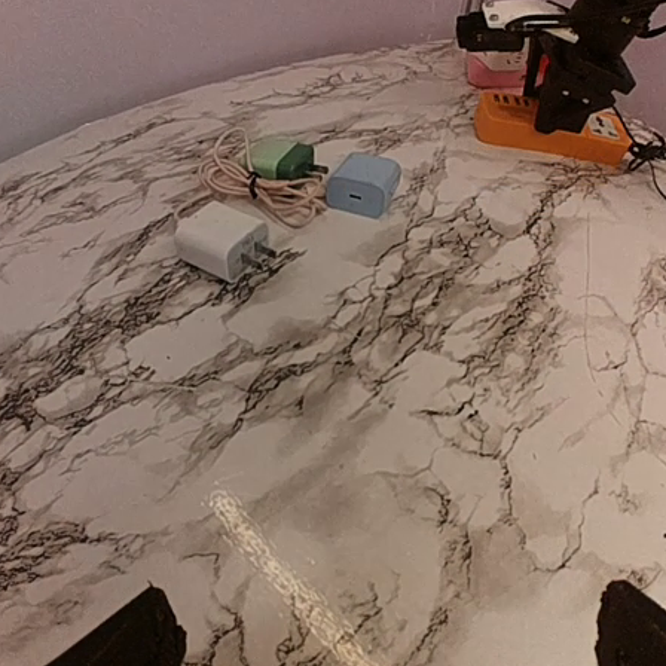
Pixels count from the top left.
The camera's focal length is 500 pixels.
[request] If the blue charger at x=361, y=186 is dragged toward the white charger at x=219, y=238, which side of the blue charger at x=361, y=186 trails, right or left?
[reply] Right
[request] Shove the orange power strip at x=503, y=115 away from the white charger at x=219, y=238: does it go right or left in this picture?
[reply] Right
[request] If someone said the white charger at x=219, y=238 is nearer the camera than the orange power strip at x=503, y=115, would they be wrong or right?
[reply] Right
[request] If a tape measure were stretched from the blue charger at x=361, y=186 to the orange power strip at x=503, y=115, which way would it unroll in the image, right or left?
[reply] Right
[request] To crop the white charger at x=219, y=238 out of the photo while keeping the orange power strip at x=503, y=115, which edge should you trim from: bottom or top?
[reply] Bottom
